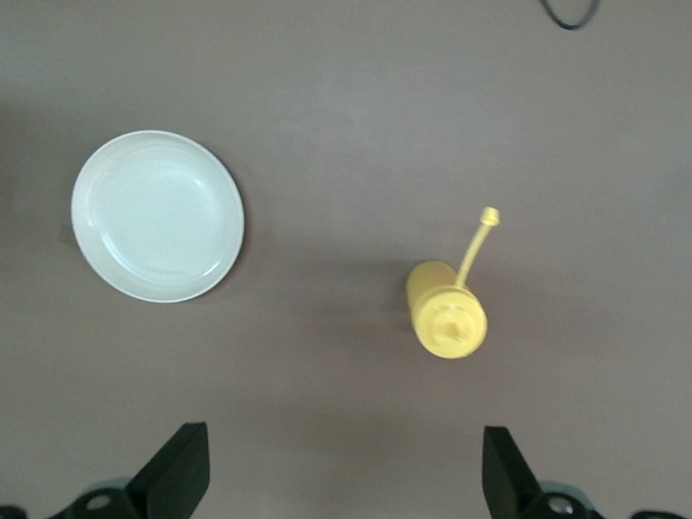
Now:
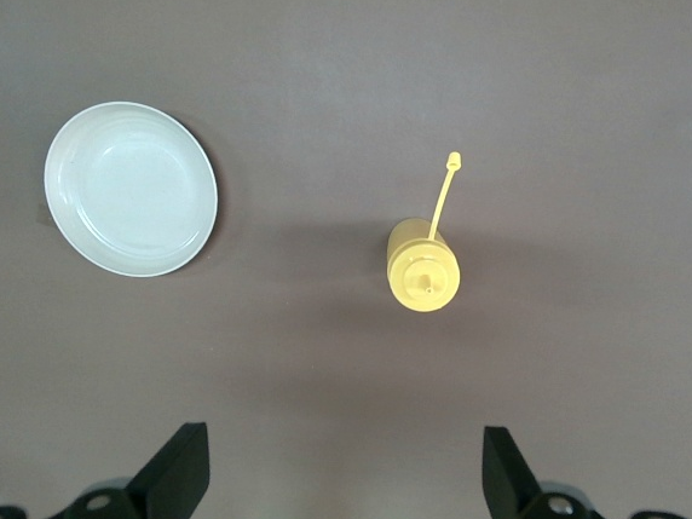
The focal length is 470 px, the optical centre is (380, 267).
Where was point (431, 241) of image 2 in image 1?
[459, 289]
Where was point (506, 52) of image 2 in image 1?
[532, 108]
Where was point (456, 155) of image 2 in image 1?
[492, 211]
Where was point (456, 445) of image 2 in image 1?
[461, 487]
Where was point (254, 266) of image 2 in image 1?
[273, 298]
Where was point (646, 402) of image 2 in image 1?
[650, 452]
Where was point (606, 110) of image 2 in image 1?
[624, 168]
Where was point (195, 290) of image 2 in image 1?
[211, 318]
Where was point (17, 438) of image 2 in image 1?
[14, 458]
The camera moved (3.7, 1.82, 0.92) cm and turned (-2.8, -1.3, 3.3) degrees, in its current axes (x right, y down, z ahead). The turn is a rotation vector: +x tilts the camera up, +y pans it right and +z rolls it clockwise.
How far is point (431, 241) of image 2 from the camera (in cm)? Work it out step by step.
In image 1: (459, 289)
Lens distortion: small
With the camera's turn undone = (459, 289) rotated by (2.8, 1.3, -3.3) degrees = (470, 261)
Shift in x = 470 - 431 = 39 px
Pixels from centre = 470 - 380 = 90 px
Depth = (focal length · move right - pixels from centre · move ahead) / shift = (470 · 3.7 - 90 · 0.92) / 39 = (1739 - 82.8) / 39 = 1656.2 / 39 = 42.5 cm
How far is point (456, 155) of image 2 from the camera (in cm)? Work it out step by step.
In image 1: (492, 211)
Lens distortion: small
With the camera's turn undone = (492, 211) rotated by (2.8, 1.3, -3.3) degrees = (500, 180)
Shift in x = 500 - 456 = 44 px
Pixels from centre = 500 - 380 = 120 px
Depth = (focal length · move right - pixels from centre · move ahead) / shift = (470 · 3.7 - 120 · 0.92) / 44 = (1739 - 110.4) / 44 = 1628.6 / 44 = 37.0 cm
